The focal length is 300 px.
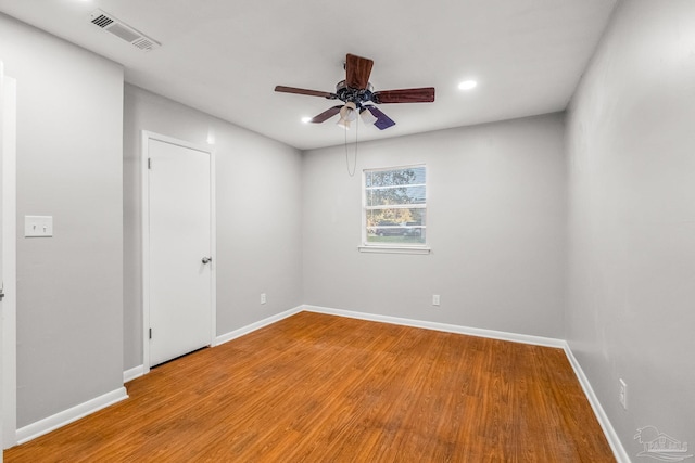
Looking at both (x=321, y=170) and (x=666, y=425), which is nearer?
(x=666, y=425)

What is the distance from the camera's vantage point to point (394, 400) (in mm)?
2363

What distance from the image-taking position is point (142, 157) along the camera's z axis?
109 inches

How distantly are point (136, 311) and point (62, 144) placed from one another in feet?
4.89

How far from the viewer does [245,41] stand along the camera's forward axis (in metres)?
2.09

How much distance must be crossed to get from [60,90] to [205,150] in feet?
4.46

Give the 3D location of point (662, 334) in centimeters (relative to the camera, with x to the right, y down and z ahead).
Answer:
(136, 44, 129)

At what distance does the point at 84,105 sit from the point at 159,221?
1108 mm

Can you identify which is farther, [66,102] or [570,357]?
[570,357]

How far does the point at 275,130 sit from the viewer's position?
13.0 ft

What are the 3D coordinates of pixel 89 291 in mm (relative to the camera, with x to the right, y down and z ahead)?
(-1904, 441, 2203)

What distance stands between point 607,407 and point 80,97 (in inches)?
165

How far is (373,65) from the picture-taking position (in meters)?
2.18

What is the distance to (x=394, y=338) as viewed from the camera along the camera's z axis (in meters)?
3.71

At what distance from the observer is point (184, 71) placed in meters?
2.48

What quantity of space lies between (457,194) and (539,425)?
2.60 metres

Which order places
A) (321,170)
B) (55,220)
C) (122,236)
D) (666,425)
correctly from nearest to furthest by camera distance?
1. (666,425)
2. (55,220)
3. (122,236)
4. (321,170)

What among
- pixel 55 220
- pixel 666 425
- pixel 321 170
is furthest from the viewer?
pixel 321 170

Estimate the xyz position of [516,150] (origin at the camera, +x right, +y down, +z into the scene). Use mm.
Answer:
(2023, -976, 3576)

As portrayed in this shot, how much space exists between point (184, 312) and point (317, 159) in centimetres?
295

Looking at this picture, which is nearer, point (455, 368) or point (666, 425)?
point (666, 425)

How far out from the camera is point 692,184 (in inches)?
42.7

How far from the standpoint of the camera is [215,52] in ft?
7.30
